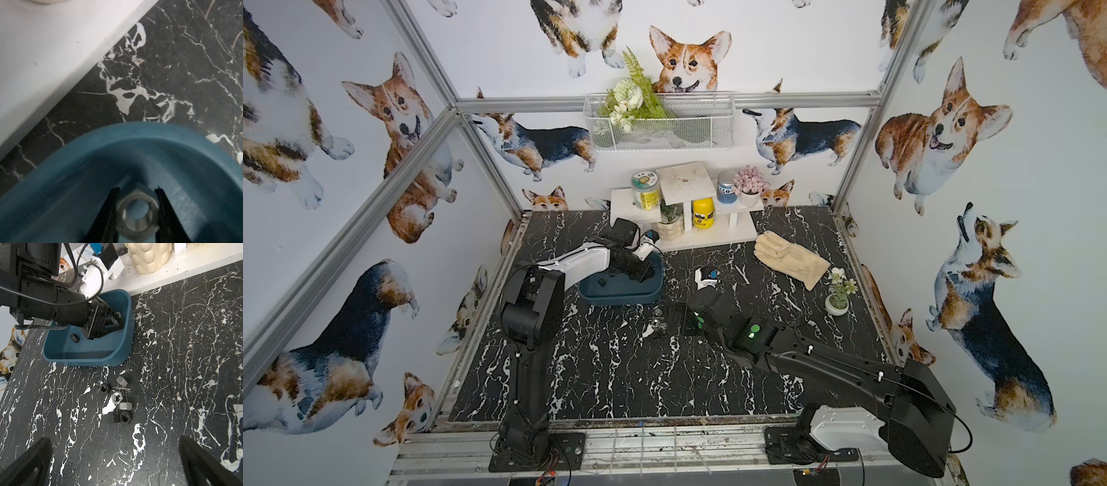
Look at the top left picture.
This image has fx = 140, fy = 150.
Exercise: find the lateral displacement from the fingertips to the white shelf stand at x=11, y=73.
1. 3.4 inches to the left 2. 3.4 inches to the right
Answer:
1.
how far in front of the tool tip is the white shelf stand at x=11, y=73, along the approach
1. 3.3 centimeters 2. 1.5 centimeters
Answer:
1.
